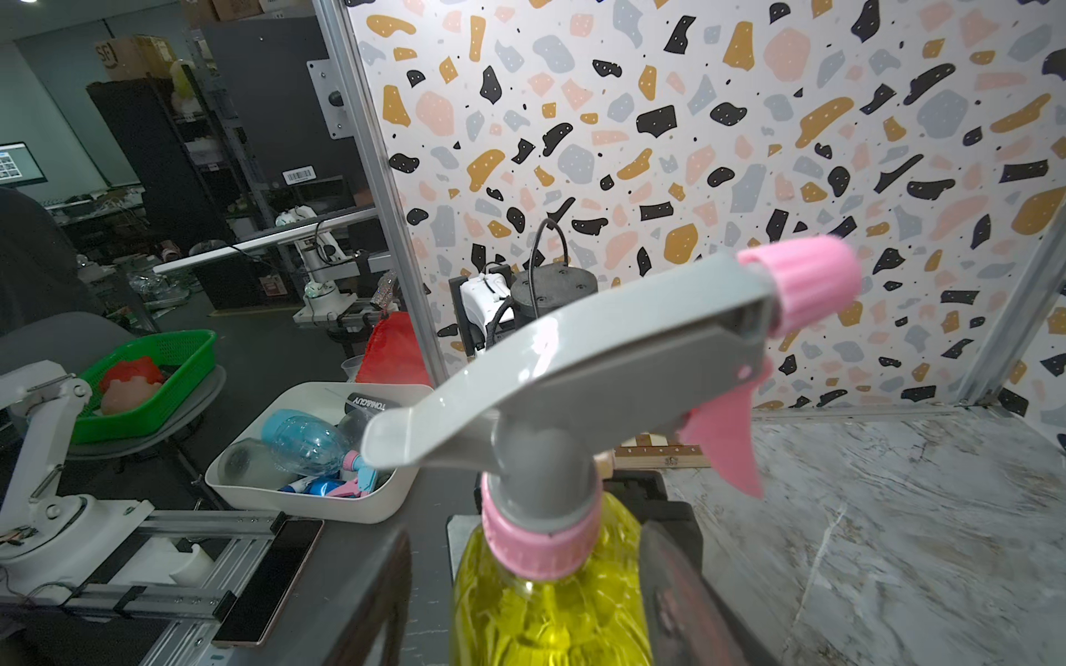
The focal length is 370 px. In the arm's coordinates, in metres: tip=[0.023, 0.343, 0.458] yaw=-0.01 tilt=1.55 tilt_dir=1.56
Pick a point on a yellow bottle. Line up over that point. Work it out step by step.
Yellow bottle: at (572, 620)
Spot straight below the gripper: (532, 571)
Gap right in the image ≈ 0.009 m
Gap up in the image ≈ -0.007 m
Image right, in the arm's axes = (cos(yaw), sin(yaw)) = (cos(-0.01), sin(-0.01)) = (1.000, -0.010)
Image up, in the arm's axes = (-sin(yaw), cos(yaw)) = (0.010, 1.000)
Move = gap right × image right + gap up × image up = 0.009 × (1.000, -0.010) + (-0.007) × (0.010, 1.000) = (0.009, -0.007) m
Target = tip + move = (0.023, 0.343) + (0.009, -0.007) = (0.032, 0.336) m
Length of the move = √(0.009² + (-0.007)²) = 0.011 m
Lined up before the move (within 0.02 m)? 0.011 < 0.02, so yes
